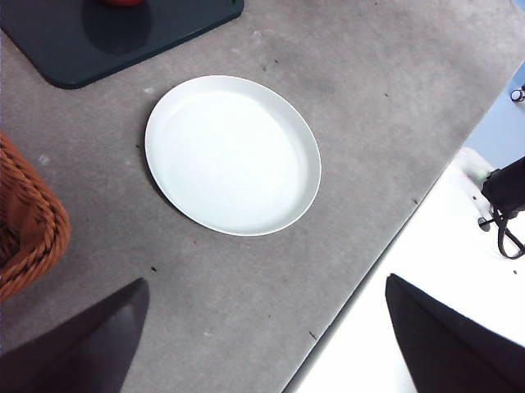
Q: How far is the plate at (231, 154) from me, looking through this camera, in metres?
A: about 0.396 m
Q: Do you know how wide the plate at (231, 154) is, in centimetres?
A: about 18.9 cm
